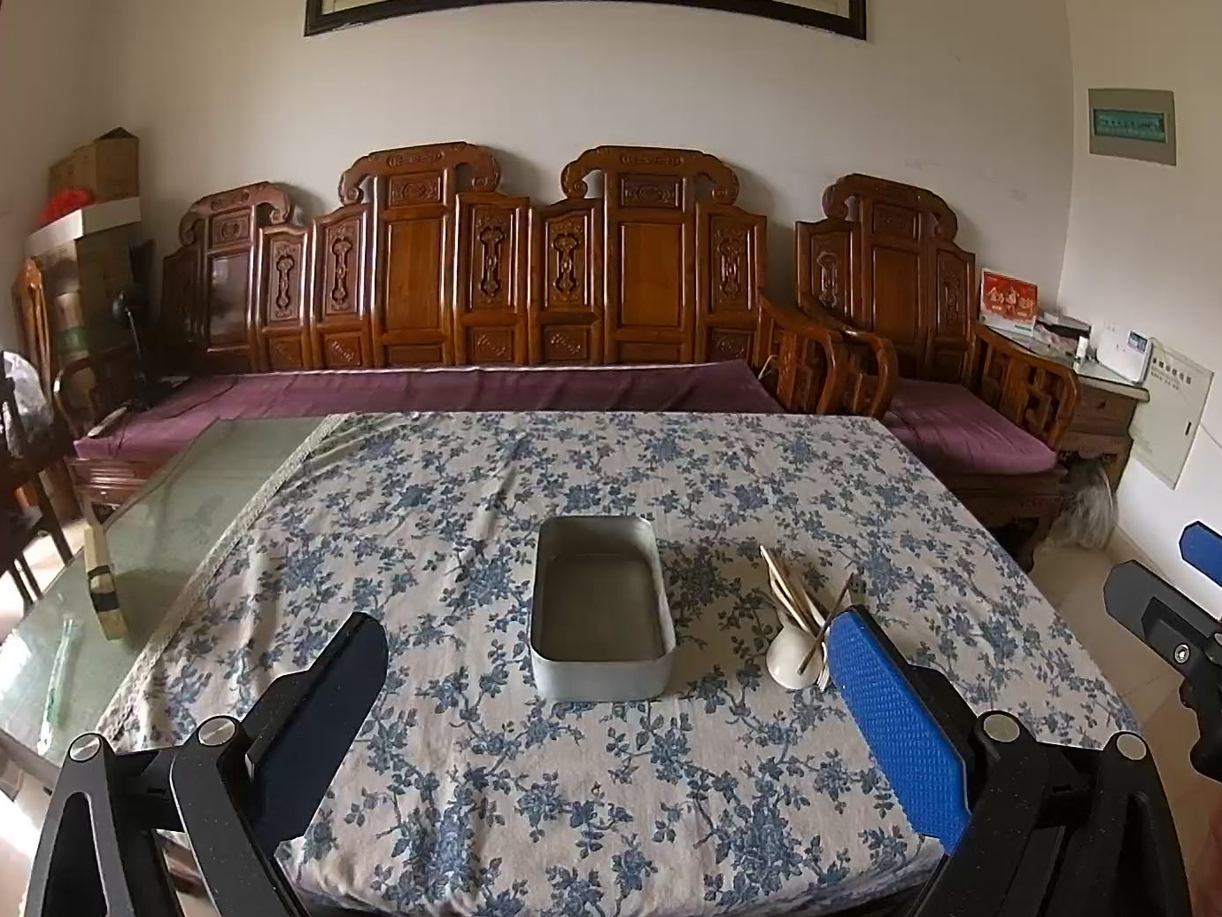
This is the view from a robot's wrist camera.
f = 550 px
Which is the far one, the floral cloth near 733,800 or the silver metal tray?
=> the silver metal tray
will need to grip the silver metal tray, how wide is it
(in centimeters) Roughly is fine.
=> around 14 centimeters
